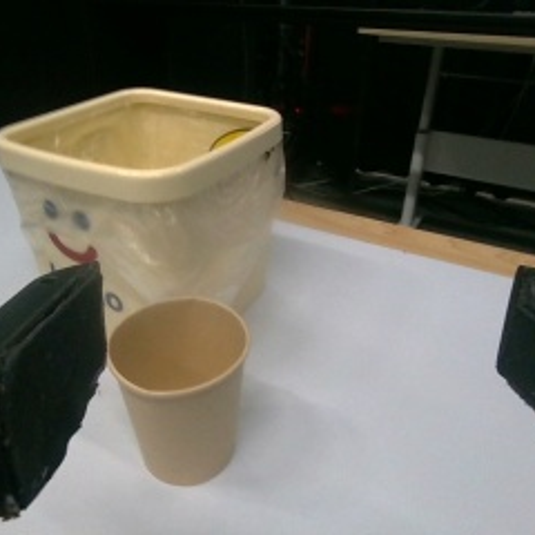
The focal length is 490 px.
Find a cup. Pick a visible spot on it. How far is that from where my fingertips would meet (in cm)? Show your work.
Where the fingertips would meet: at (291, 295), depth ≈ 11.2 cm
Cup: at (179, 342), depth ≈ 28.7 cm
Forward = object depth − fingertip depth = 28.7 − 11.2 = 17.5 cm
Right of the fingertips ≈ -5.2 cm
Down from the fingertips ≈ 3.8 cm
Total distance = √(forward² + right² + down²) = √(17.5² + (-5.2)² + 3.8²) = 18.6 cm
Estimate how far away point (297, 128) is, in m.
2.181
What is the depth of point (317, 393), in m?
0.325
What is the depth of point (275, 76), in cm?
199.8
